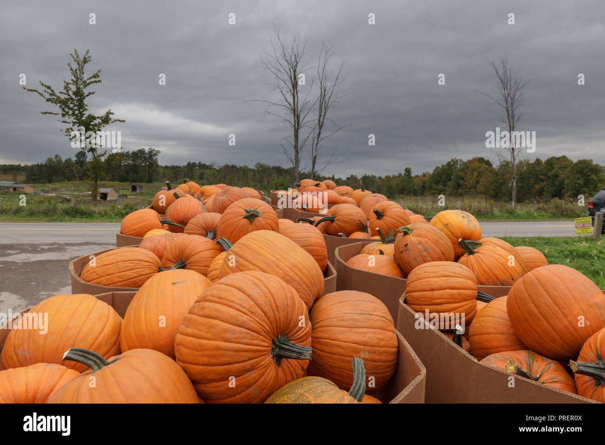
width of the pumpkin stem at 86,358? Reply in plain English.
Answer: The width of the pumpkin stem at 86,358 is 1.3 inches.
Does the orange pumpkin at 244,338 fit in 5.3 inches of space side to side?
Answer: Nope.
